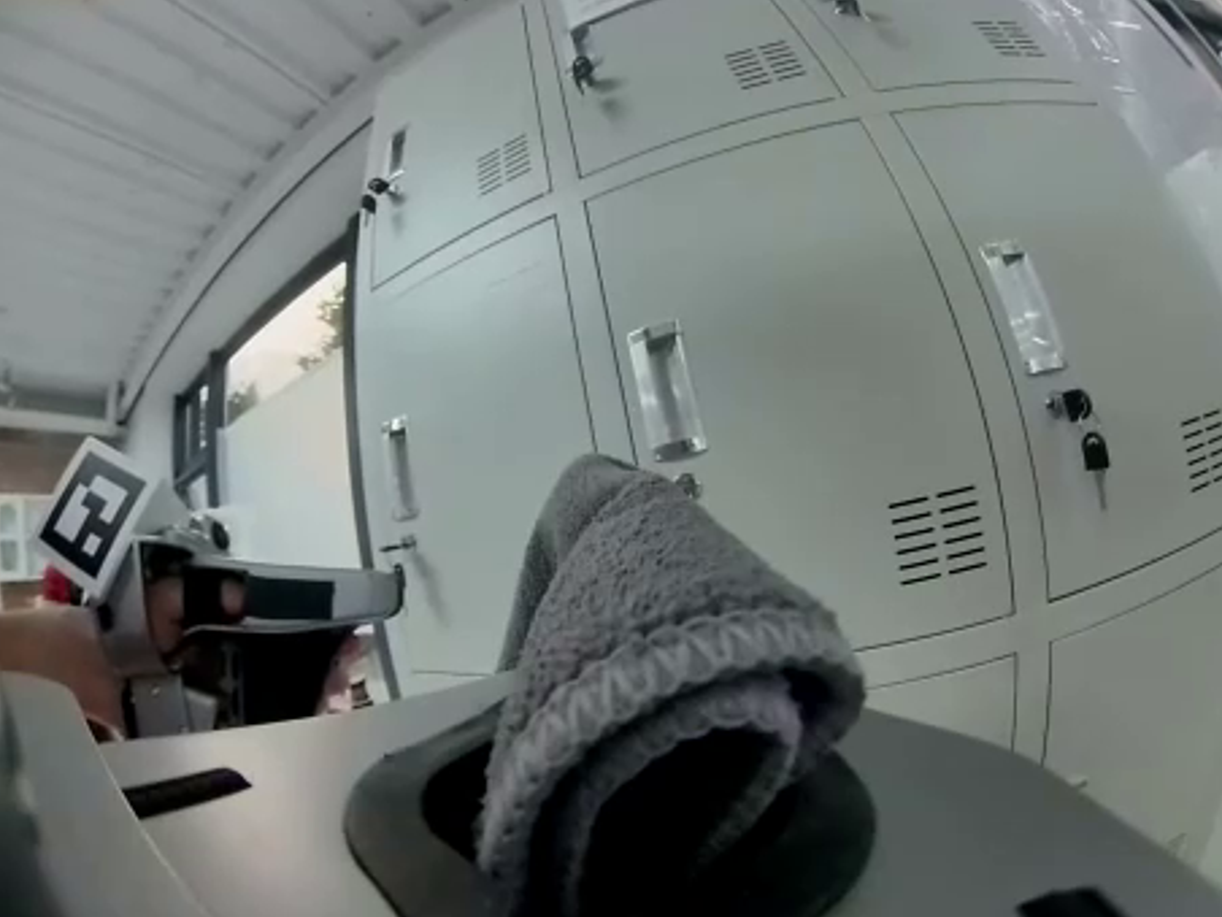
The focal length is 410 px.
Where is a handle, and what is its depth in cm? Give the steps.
Pixel: (658, 347)
Opposite edges: (651, 325), (680, 457)
Span in the image = √((680 − 651)² + (457 − 325)²) = 135 px
True span ≈ 10.9 cm
Distance from the camera = focal length × true span / span in the image = 410 × 10.9 / 135 = 33.1 cm
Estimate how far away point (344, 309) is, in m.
1.539
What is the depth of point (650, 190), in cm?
32.5
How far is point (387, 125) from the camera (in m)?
0.480
